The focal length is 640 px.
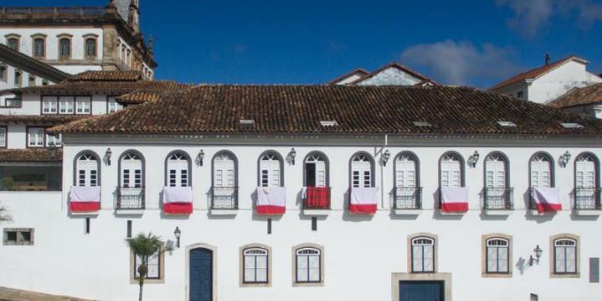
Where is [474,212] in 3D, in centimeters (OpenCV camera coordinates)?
(553, 200, 2098)

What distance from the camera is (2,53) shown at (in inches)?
1484

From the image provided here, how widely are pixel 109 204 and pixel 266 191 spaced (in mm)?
4960

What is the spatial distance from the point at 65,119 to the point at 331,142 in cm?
1495

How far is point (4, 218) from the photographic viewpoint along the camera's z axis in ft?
63.9

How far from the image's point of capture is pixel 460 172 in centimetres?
2114

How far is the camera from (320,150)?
2048 cm

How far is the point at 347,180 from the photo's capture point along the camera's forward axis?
2053 centimetres

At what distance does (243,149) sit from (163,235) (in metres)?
3.69

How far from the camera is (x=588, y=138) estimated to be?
21.6 m

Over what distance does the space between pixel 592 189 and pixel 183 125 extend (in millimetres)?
13401

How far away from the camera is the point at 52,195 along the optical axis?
1974 cm

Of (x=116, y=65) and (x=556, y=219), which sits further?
(x=116, y=65)

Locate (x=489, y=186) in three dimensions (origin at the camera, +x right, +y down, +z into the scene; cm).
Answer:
(604, 119, 2119)

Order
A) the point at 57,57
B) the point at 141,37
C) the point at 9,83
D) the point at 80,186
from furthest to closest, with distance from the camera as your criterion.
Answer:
the point at 141,37 > the point at 57,57 > the point at 9,83 > the point at 80,186

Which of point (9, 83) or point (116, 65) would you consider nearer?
point (9, 83)

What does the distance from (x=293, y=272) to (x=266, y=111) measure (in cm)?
557

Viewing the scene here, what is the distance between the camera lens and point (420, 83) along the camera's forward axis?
3336 cm

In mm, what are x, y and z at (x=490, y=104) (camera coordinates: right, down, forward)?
(6734, -1626, 23767)

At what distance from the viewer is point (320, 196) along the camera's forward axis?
66.1 feet

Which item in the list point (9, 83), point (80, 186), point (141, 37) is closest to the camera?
point (80, 186)

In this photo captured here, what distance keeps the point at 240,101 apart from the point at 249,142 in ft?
10.6

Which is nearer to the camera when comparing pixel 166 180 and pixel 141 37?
pixel 166 180
